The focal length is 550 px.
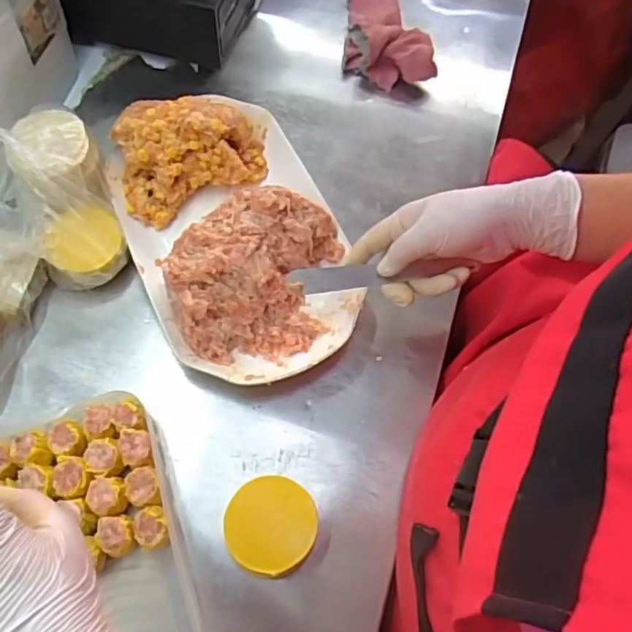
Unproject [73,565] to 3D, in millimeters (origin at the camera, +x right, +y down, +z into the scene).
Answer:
(-122, 125, 262)

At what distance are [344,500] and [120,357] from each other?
0.798 ft

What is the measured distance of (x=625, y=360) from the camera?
211 mm

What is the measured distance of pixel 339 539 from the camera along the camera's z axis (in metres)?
0.472

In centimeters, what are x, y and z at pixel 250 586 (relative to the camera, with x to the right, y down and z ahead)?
(-5.6, 22.4, 45.2)

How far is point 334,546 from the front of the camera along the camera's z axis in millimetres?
470

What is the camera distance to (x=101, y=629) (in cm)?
25.2

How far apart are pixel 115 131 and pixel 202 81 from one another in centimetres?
18.8

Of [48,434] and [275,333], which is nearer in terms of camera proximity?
[48,434]

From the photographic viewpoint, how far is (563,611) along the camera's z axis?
19.5 cm

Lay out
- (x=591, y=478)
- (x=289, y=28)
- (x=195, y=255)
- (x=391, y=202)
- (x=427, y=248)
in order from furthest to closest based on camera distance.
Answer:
(x=289, y=28)
(x=391, y=202)
(x=195, y=255)
(x=427, y=248)
(x=591, y=478)

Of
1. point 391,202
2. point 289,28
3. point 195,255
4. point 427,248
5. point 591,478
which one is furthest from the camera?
point 289,28

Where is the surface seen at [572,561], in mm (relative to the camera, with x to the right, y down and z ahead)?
(87, 84, 202)

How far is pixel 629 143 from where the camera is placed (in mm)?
1548

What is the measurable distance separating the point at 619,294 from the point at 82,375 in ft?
1.432

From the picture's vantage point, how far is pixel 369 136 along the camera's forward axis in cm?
63.7

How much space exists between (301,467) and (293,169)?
300 millimetres

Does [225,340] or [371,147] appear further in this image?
[371,147]

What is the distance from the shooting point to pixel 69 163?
1.597 ft

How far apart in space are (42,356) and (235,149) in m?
0.289

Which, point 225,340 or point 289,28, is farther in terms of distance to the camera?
point 289,28

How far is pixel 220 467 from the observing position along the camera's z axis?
0.479 meters

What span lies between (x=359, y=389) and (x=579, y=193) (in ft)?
0.775
